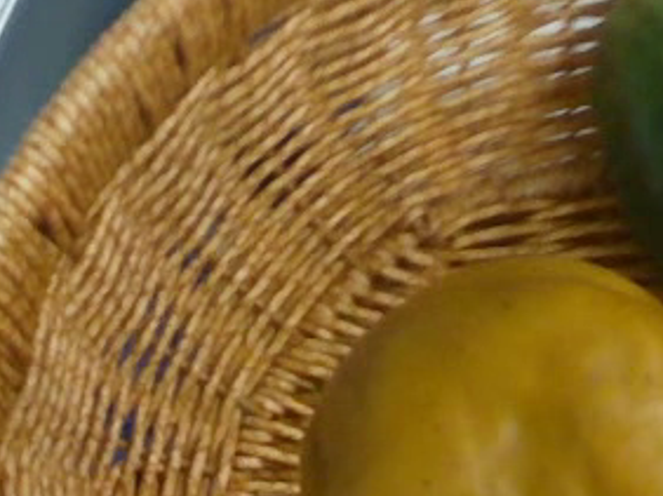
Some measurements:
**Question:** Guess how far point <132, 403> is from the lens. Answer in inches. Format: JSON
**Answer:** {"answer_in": 10.8}

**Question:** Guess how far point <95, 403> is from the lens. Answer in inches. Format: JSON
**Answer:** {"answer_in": 10.5}

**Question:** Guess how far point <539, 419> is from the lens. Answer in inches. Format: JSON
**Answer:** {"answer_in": 5.8}

